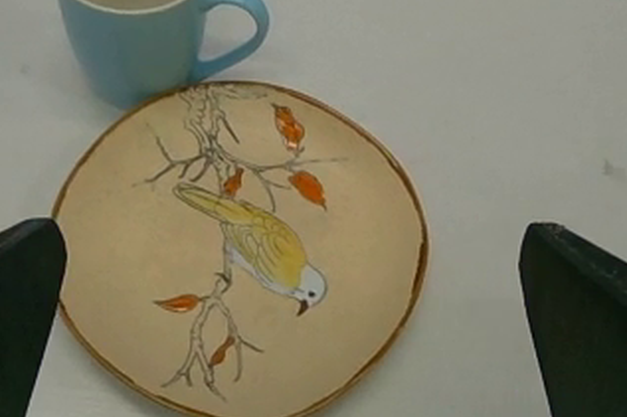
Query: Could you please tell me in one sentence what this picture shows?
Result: The picture shows a tan plate decorated with a painted bird on a branch, next to a light blue mug on a pale surface, with two dark gripper fingers at the edges.
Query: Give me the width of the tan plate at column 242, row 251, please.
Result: The tan plate at column 242, row 251 measures 19.3 cm across.
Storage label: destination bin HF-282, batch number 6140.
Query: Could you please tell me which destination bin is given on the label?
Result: The destination bin is HF-282.
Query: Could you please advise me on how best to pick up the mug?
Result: Grasp it gently by its handle or around its body, keeping it upright in case there is anything inside.
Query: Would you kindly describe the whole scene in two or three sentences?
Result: A round, tan plate with a brown rim lies on a plain, pale surface, painted with a yellow and white bird perched among bare branches and orange leaves. A light blue mug stands just beyond the plate and is partly cut off by the top of the view. Two dark gripper fingers come in from the left and right sides.
